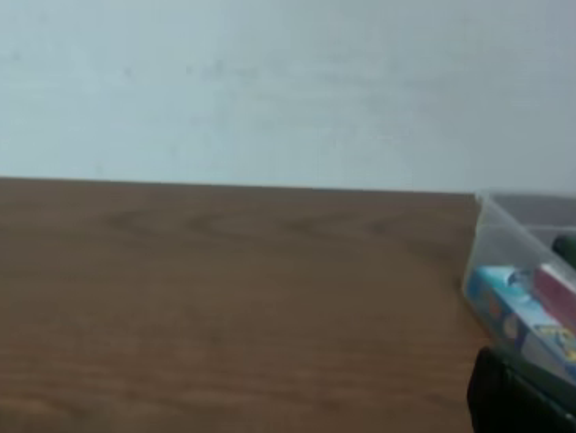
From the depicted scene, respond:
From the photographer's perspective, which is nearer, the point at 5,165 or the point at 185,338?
the point at 185,338

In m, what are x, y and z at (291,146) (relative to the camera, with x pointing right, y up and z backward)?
(0.002, 0.086, -0.631)

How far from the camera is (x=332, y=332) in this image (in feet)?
1.396

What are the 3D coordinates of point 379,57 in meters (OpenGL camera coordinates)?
(0.103, 0.182, -0.599)

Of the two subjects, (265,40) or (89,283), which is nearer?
(89,283)

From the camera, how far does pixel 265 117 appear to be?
0.607 metres

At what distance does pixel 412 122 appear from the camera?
0.647 m

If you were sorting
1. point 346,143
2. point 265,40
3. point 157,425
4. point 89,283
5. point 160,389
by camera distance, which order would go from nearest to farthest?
point 157,425, point 160,389, point 89,283, point 265,40, point 346,143

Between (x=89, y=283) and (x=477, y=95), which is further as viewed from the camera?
(x=477, y=95)

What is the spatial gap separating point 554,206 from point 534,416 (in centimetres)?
43.6

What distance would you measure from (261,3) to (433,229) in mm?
318

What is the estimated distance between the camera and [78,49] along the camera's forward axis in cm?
52.6

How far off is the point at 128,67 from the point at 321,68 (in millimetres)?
218

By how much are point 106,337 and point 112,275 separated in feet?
0.265

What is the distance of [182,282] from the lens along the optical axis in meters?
0.454

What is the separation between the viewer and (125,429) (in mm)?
311

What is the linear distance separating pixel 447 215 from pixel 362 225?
0.123 meters

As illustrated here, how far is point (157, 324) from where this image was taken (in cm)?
39.8

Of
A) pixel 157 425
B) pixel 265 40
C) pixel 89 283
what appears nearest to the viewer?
pixel 157 425

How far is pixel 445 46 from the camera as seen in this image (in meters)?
0.609

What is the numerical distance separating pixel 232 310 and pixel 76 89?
1.030 feet

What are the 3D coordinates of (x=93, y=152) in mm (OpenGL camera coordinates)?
(-232, 76, -585)

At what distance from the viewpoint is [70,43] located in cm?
52.1
